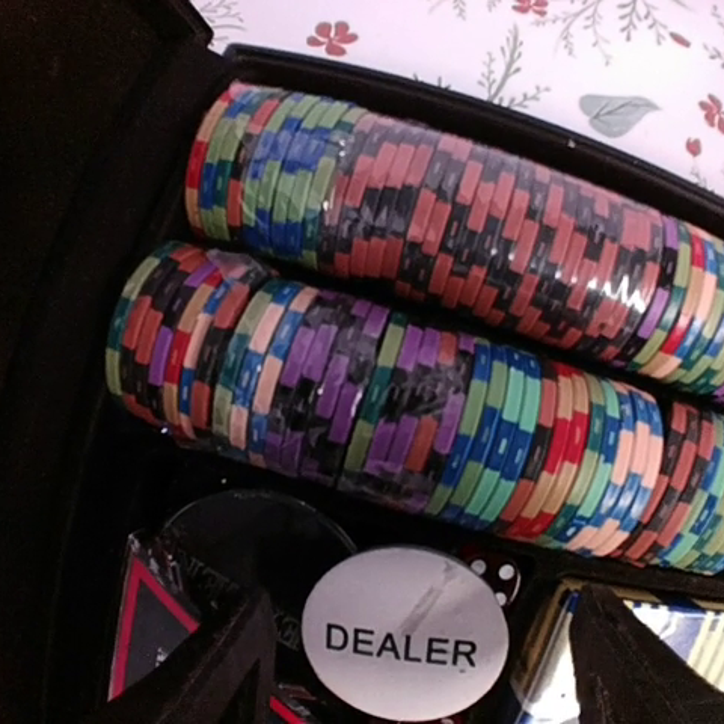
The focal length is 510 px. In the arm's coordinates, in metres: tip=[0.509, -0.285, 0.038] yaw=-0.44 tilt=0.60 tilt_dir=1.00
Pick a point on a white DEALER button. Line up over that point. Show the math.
White DEALER button: pixel (404, 629)
Going straight down, the gripper lands at: (421, 604)
Error right in the image ≈ -0.004 m
Error up in the image ≈ -0.006 m
Image right, in the arm's axes = (cos(yaw), sin(yaw)) = (cos(-0.44), sin(-0.44)) = (0.905, -0.426)
Image up, in the arm's axes = (-sin(yaw), cos(yaw)) = (0.426, 0.905)
Move = error right · image right + error up · image up = -0.004 · (0.905, -0.426) + (-0.006) · (0.426, 0.905) = (-0.006, -0.004) m
Goal = tip + move = (0.509, -0.285) + (-0.006, -0.004) = (0.503, -0.289) m
Length of the move = √((-0.006)² + (-0.004)²) = 0.007 m
Lined up already (within 0.02 m)? 0.007 < 0.02, so yes
